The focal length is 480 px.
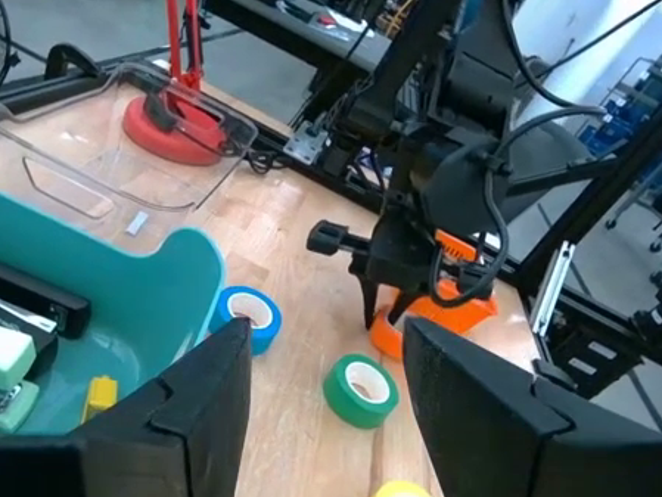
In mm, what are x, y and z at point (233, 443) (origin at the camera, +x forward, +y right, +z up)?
(83, -17, -35)

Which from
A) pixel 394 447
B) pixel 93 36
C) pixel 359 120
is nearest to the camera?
pixel 394 447

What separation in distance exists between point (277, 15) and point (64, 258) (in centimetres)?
84.8

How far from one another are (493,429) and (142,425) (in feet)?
0.16

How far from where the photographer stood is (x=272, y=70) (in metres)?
3.66

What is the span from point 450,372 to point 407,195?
0.36 meters

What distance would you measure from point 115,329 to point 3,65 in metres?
2.15

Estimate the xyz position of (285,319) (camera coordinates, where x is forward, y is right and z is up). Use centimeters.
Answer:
(47.0, -4.6, -7.0)

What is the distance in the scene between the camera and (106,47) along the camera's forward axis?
3118mm

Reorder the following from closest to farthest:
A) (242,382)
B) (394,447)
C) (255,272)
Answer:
1. (242,382)
2. (394,447)
3. (255,272)

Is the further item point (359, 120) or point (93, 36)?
point (93, 36)

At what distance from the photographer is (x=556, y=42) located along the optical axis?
4.88m

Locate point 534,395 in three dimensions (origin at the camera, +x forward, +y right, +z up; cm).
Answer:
(7.1, 2.9, -2.1)

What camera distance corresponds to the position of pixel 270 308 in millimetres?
430

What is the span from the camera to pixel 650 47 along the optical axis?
4591 mm

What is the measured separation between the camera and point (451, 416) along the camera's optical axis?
0.08m

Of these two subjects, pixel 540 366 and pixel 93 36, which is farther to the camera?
pixel 93 36

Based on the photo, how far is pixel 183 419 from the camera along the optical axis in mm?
60

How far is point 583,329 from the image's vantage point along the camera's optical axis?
820 mm

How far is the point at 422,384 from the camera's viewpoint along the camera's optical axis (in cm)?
9.6

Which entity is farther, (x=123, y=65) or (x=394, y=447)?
(x=123, y=65)

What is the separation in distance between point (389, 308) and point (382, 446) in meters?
0.14

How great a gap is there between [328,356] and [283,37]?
804 millimetres
